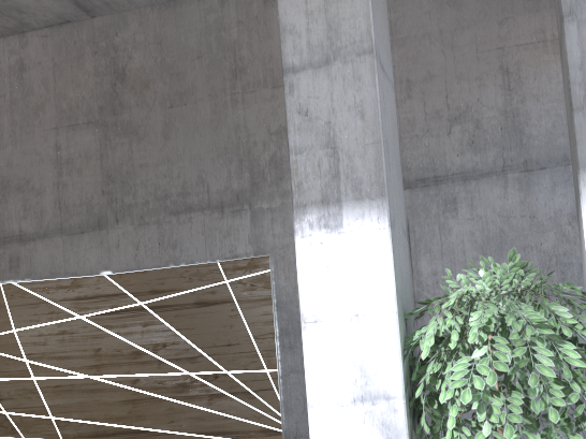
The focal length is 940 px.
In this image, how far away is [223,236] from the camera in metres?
7.74

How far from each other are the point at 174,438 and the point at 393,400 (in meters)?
4.08

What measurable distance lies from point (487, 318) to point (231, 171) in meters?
4.40

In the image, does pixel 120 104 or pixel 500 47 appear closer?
pixel 500 47

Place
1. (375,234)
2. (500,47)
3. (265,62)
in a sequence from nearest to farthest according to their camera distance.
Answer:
1. (375,234)
2. (500,47)
3. (265,62)

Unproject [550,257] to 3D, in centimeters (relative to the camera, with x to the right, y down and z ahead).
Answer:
(188, 29, 704)

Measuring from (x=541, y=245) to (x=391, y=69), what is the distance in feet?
10.0

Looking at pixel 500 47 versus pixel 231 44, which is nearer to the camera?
pixel 500 47

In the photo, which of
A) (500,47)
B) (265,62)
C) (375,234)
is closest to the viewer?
(375,234)

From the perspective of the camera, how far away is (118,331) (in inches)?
305

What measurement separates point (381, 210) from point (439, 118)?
366cm

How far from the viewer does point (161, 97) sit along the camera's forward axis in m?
8.09

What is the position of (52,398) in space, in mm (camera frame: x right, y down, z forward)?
(-2030, 1504, 7722)

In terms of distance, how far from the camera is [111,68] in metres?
8.27

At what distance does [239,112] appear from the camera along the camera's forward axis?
7.88 meters

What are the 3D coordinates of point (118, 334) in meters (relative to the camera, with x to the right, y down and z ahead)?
(-1.46, 0.96, 7.74)

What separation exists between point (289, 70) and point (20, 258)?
480cm

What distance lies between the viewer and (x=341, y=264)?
3.94 meters

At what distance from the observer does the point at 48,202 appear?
323 inches

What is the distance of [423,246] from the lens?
730cm

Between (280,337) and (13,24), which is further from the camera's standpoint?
(13,24)

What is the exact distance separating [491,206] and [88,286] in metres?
3.34

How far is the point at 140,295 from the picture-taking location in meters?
7.81
